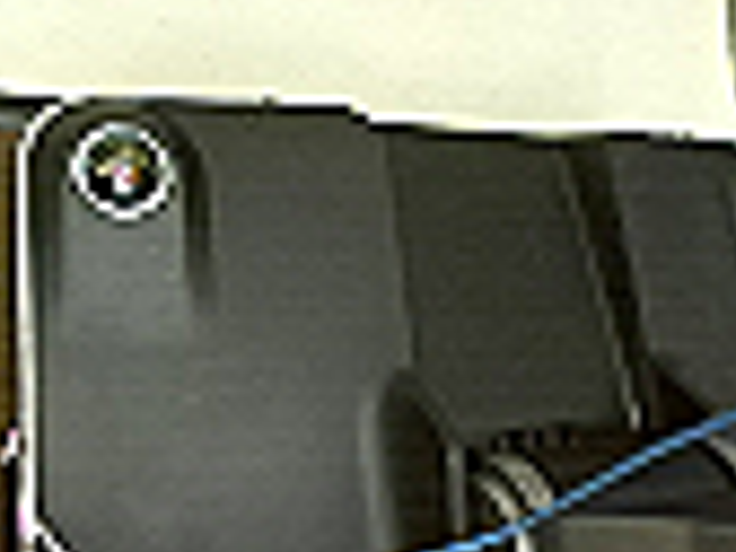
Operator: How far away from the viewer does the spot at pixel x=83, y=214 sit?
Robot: 466mm
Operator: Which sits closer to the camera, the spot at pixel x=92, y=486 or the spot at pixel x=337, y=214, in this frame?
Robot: The spot at pixel x=92, y=486
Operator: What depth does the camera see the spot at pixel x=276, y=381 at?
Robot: 477mm
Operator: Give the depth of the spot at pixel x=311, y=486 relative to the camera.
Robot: 461mm
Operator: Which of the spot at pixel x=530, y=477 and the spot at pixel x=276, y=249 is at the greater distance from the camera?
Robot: The spot at pixel x=276, y=249
